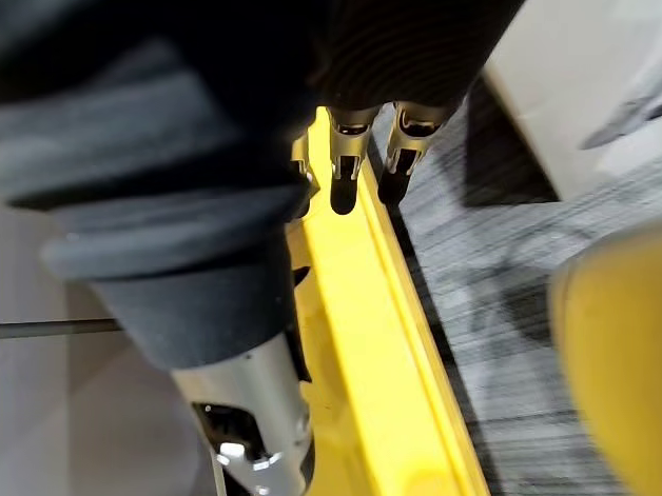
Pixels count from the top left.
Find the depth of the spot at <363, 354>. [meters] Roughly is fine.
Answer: ~0.49 m
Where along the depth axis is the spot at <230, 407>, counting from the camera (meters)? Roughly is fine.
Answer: ~0.07 m
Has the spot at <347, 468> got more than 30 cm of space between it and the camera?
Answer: Yes
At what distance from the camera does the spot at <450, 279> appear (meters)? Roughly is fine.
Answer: ~0.63 m
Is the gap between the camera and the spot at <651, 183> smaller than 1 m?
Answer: Yes
